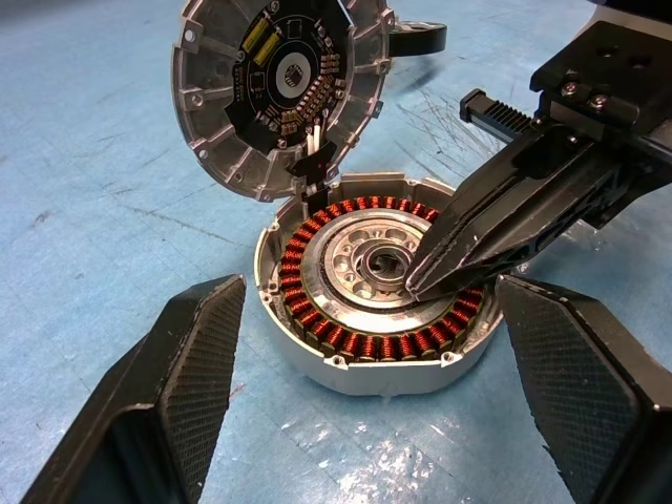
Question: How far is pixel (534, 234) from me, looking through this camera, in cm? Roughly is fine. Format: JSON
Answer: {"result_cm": 12}

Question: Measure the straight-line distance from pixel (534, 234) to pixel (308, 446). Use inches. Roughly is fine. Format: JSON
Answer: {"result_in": 4}

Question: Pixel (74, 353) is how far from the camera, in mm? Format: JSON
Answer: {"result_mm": 159}

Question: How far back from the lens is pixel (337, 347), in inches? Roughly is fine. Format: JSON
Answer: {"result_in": 5}

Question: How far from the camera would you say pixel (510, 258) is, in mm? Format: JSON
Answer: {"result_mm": 130}

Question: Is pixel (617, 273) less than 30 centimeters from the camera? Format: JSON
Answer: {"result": true}

